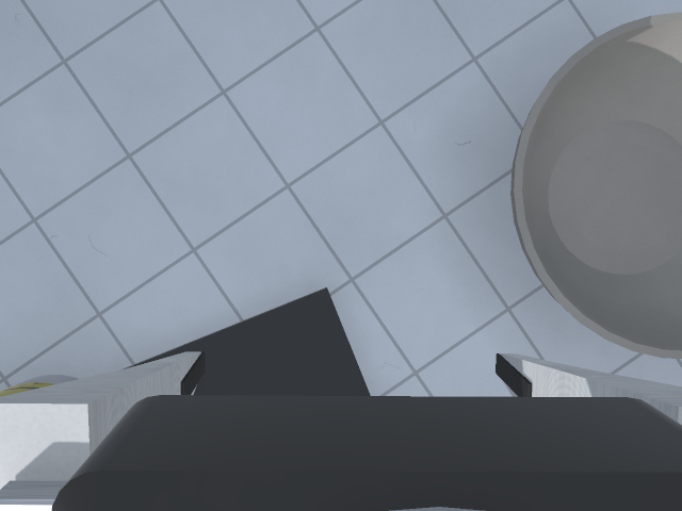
**Give me the range from the camera to the point at column 274, row 16. (Unit: mm)**
241

**I want to know how far the bowl at column 655, row 185 is from the camera. (Unit: mm)**
245

**depth of the point at column 142, row 303
(Unit: mm)**
238

**Next, the distance between the point at column 211, row 129 and the bowl at column 655, row 185. (Unit: mm)**
191

**i need the depth for the point at column 255, row 56
(Unit: mm)**
241

